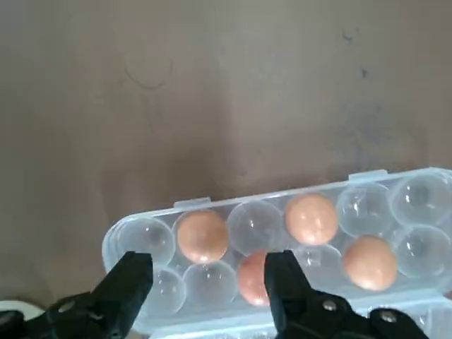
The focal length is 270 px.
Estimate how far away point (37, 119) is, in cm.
24.2
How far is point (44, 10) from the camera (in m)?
0.226
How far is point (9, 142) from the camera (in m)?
0.245
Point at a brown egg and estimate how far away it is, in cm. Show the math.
Location: (369, 261)
Edges: (353, 282), (388, 247)
Apparent size = sqrt((388 - 353)^2 + (282 - 247)^2) = 49 px
Actual size ≈ 4.2 cm
Distance = focal length * actual size / apparent size = 270 * 4.2 / 49 = 23.1 cm
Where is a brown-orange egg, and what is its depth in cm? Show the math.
Location: (203, 239)
Edges: (202, 210), (202, 263)
Apparent size = 263 - 210 = 53 px
Actual size ≈ 4.1 cm
Distance = focal length * actual size / apparent size = 270 * 4.1 / 53 = 20.9 cm
